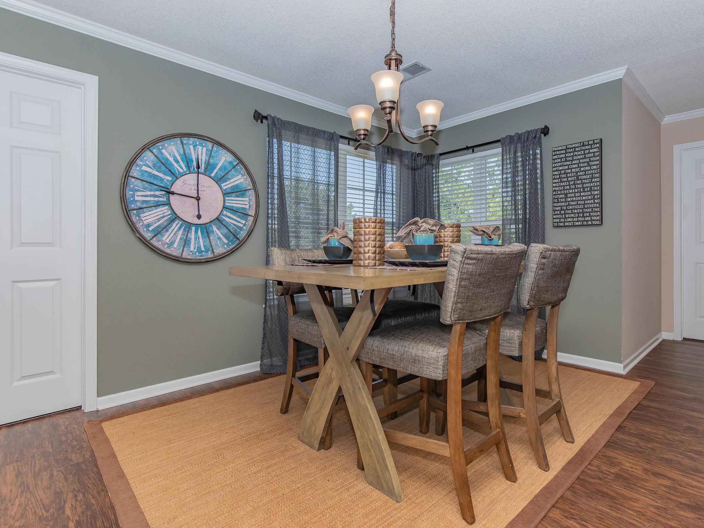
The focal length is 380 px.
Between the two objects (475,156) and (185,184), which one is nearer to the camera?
(185,184)

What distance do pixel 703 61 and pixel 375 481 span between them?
142 inches

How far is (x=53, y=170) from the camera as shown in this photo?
2304 millimetres

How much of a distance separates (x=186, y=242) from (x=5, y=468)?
1464 mm

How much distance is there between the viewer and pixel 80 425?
7.13 feet

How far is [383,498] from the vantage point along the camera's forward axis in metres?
1.45

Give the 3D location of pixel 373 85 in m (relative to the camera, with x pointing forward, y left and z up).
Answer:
(3.19, -0.18, 1.49)

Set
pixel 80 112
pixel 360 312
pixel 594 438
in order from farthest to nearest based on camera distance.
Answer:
pixel 80 112
pixel 594 438
pixel 360 312

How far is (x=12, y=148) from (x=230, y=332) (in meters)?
1.69

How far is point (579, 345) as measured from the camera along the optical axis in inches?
123

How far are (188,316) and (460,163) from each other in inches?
116

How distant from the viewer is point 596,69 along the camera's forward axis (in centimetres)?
284

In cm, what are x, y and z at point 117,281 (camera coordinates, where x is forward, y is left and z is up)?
(246, 147, -11)

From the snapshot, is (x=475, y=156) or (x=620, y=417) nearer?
(x=620, y=417)

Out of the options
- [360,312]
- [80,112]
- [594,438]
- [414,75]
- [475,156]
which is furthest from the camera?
[475,156]

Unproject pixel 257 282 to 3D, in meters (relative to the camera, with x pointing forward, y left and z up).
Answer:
(3.09, 0.75, -0.15)

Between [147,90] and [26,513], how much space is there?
233 cm

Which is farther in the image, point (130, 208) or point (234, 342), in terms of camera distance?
point (234, 342)

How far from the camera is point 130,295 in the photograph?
2505 mm

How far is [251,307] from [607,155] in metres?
3.05

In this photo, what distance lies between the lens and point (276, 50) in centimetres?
263

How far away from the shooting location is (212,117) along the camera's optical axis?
2831 mm

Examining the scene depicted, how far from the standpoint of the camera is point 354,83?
10.2ft
